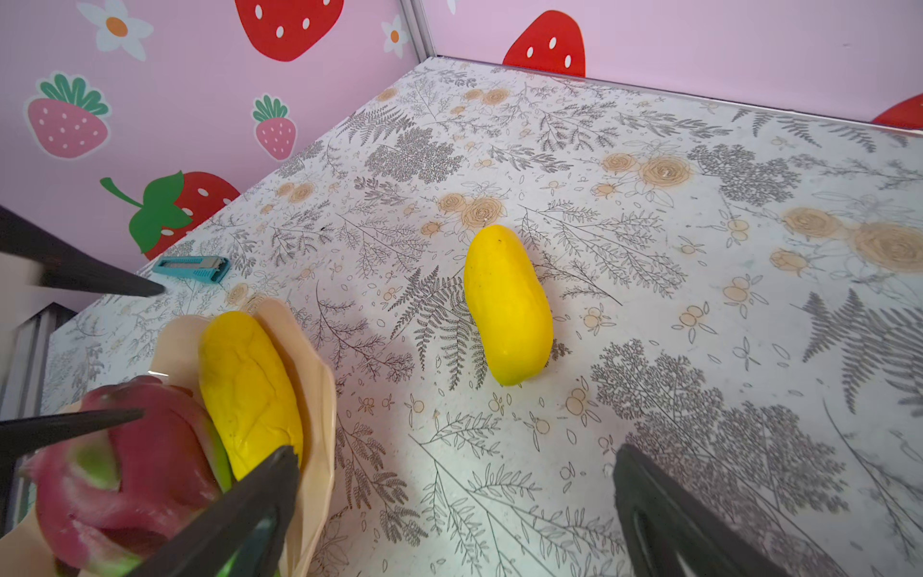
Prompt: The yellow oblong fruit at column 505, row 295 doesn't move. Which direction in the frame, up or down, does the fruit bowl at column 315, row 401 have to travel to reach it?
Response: up

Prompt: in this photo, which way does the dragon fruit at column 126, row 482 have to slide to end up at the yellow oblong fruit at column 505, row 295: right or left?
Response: right

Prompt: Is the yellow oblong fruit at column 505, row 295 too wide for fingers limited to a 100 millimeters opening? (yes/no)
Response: no

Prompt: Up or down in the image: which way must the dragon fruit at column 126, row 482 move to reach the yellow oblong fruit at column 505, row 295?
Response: up

